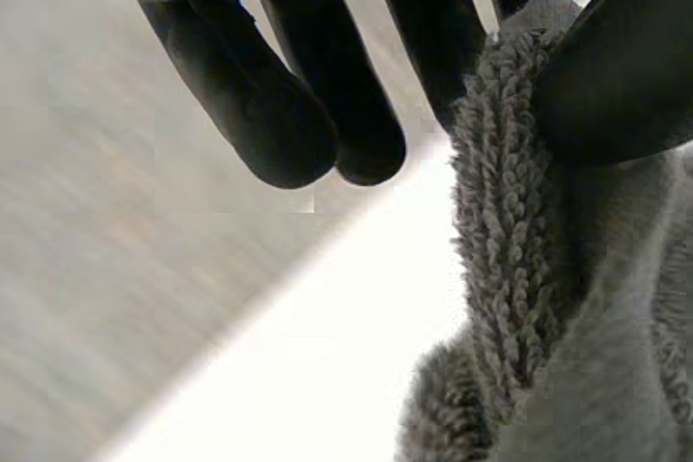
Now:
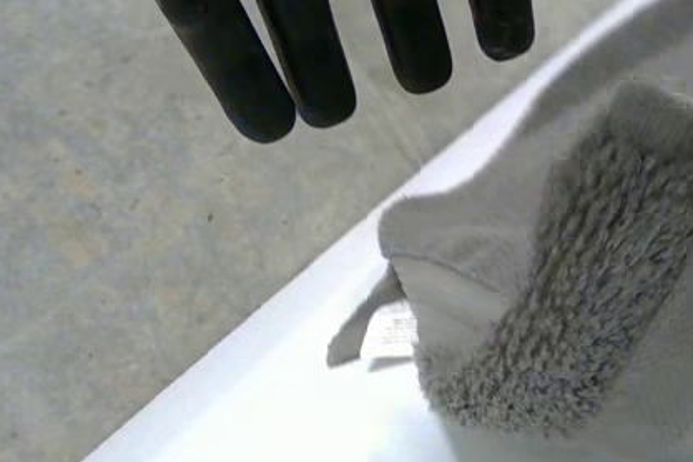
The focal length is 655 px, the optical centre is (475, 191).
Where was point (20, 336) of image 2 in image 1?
[87, 310]
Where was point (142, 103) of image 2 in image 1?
[172, 93]
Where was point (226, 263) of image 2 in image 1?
[263, 237]
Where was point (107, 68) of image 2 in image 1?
[137, 62]
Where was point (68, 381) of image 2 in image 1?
[133, 346]
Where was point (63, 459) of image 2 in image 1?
[136, 411]
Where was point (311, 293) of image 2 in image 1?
[340, 272]
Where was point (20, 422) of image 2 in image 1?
[96, 382]
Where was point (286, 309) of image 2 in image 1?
[318, 286]
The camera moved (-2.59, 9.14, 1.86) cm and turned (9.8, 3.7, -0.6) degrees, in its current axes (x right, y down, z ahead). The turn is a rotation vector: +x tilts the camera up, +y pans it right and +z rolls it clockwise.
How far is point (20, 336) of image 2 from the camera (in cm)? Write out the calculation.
In image 1: (87, 310)
Lens distortion: small
Without the rotation = (87, 310) rotated by (-9.8, -3.7, 0.6) degrees = (5, 434)
Shift in y = 434 - 336 = 98 px
Pixels from centre = 434 - 191 = 243 px
Depth = (focal length · move down - pixels from centre · move ahead) / shift = (655 · 9.14 - 243 · 1.86) / 98 = (5986.7 - 451.98) / 98 = 5534.72 / 98 = 56.5 cm
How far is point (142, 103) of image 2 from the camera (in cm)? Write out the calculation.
In image 1: (172, 93)
Lens distortion: small
Without the rotation = (172, 93) rotated by (-9.8, -3.7, 0.6) degrees = (123, 201)
Shift in y = 201 - 103 = 98 px
Pixels from centre = 201 - 191 = 10 px
Depth = (focal length · move down - pixels from centre · move ahead) / shift = (655 · 9.14 - 10 · 1.86) / 98 = (5986.7 - 18.6) / 98 = 5968.1 / 98 = 60.9 cm
